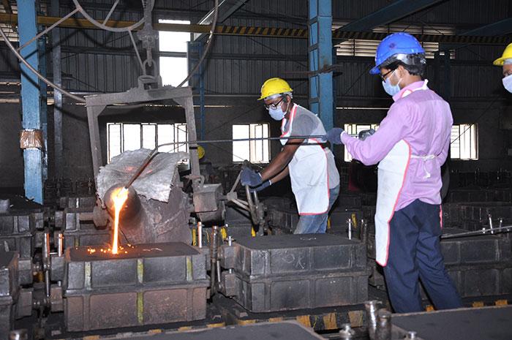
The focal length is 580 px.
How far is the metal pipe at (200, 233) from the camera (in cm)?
411.3
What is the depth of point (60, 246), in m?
3.773
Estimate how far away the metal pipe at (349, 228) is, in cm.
437.5
